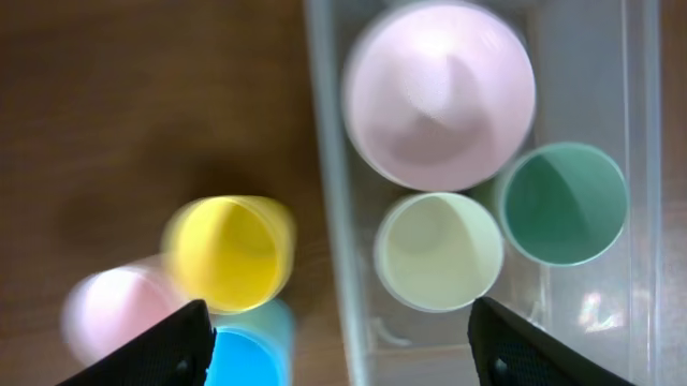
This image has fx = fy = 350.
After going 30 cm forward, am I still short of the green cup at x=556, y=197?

No

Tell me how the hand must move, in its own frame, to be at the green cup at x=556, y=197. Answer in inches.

Right by 5.9 in, then down by 1.5 in, then forward by 5.8 in

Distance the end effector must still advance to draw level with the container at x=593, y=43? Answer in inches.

9.3 in

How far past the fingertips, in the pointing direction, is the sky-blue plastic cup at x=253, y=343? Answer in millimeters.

95 mm

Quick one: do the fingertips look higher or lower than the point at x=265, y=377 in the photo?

Higher

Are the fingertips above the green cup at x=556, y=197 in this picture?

No

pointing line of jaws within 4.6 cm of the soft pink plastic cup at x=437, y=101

No

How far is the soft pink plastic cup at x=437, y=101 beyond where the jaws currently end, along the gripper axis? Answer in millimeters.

204 mm

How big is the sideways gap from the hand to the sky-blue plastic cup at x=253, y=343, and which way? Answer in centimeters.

Left by 6.1 cm

